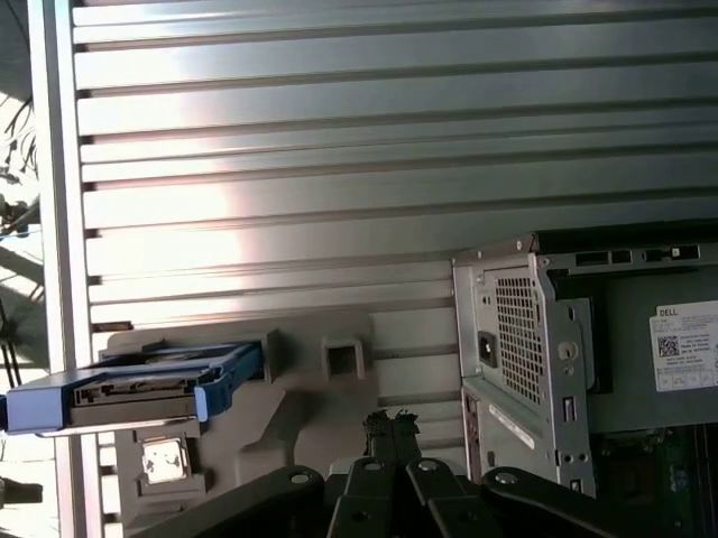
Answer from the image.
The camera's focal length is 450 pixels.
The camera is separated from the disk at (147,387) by 217 millimeters.
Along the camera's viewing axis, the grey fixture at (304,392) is 364 millimeters out.
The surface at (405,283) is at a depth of 375 millimeters.
